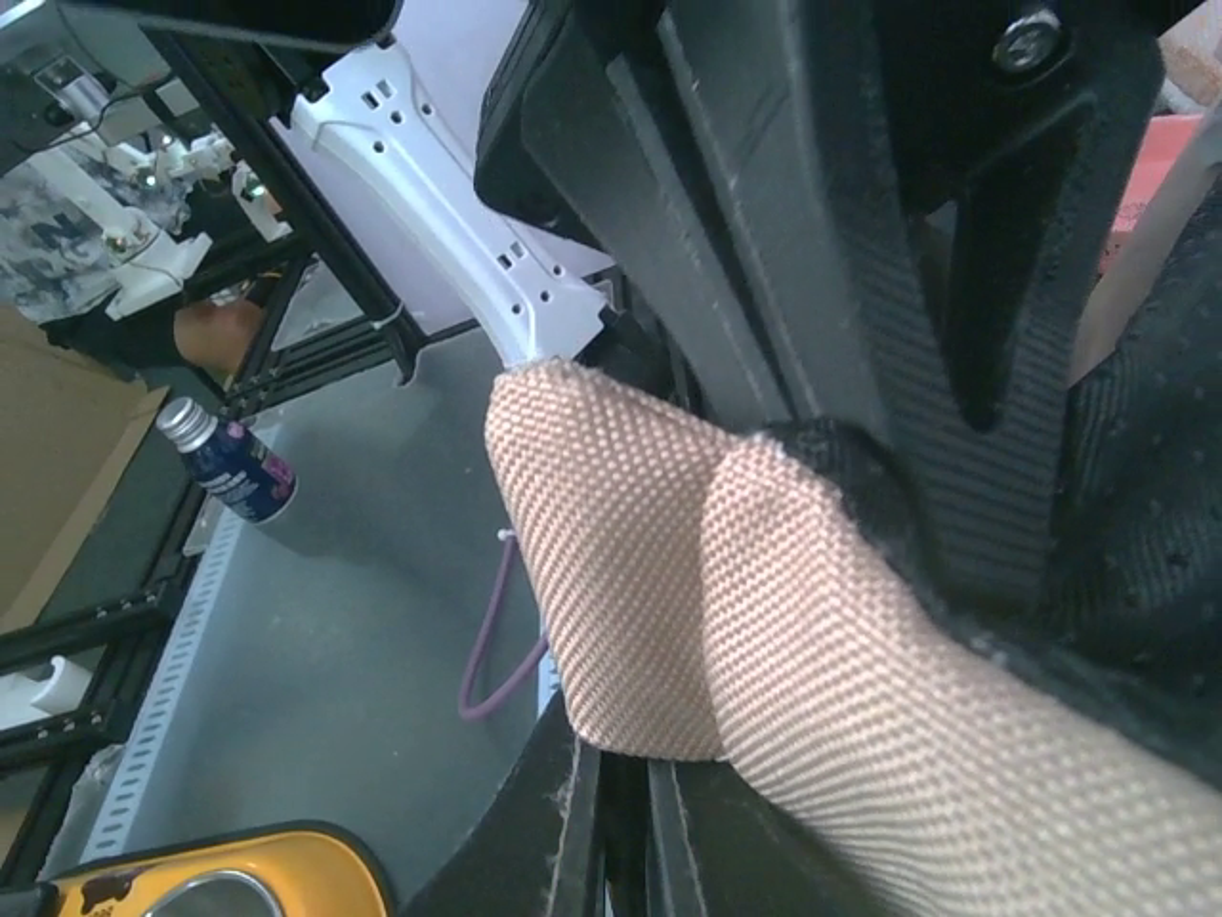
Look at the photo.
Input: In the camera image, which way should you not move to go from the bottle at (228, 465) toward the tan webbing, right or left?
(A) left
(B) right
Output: A
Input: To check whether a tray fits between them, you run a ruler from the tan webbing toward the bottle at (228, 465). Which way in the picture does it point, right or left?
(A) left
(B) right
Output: A
